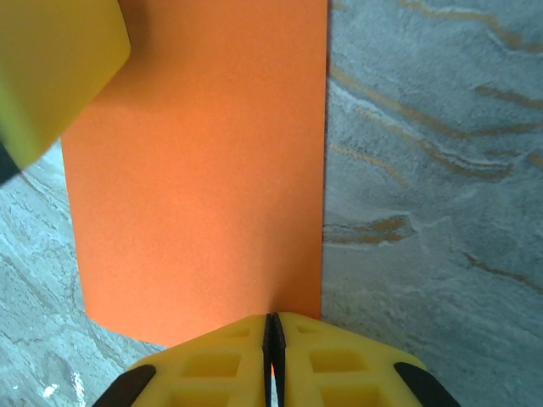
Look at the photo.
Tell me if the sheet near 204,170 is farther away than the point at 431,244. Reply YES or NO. YES
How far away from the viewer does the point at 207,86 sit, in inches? approx. 3.2 in
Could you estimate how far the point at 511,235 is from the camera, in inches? approx. 2.4 in
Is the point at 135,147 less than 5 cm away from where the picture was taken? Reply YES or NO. NO
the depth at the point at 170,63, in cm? approx. 8.5 cm
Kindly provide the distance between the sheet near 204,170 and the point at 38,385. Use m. approx. 0.191 m
